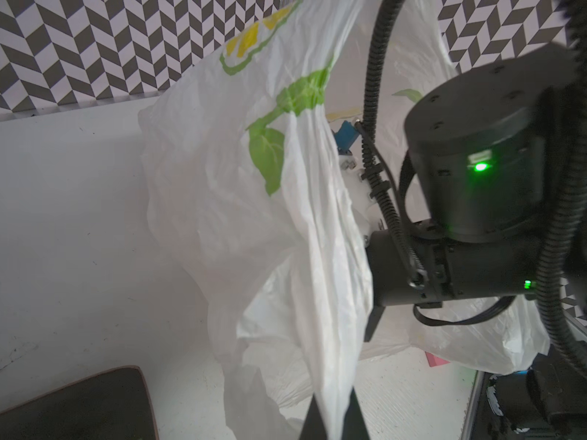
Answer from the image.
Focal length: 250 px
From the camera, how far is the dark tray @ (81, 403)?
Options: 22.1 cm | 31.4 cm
22.1 cm
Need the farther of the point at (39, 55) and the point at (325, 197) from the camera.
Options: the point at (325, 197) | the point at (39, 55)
the point at (39, 55)
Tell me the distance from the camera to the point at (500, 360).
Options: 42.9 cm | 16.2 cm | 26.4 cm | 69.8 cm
16.2 cm
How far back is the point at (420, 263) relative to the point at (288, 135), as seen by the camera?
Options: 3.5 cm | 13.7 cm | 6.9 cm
3.5 cm
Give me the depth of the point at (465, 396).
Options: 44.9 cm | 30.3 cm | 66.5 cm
30.3 cm
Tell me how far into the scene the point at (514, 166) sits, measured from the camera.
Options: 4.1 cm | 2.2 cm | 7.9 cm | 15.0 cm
7.9 cm
